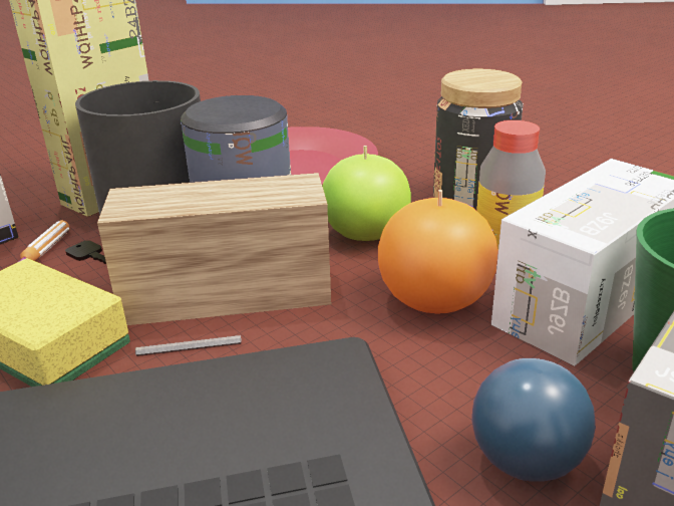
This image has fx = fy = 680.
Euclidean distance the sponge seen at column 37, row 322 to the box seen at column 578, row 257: 0.305 m
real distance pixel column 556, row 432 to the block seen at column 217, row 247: 0.233 m
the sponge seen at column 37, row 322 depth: 0.395 m
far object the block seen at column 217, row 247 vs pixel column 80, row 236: pixel column 80, row 236
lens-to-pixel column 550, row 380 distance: 0.304 m
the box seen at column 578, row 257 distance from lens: 0.368 m
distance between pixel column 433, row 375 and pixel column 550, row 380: 0.100 m
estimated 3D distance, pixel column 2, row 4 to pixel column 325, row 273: 1.427 m
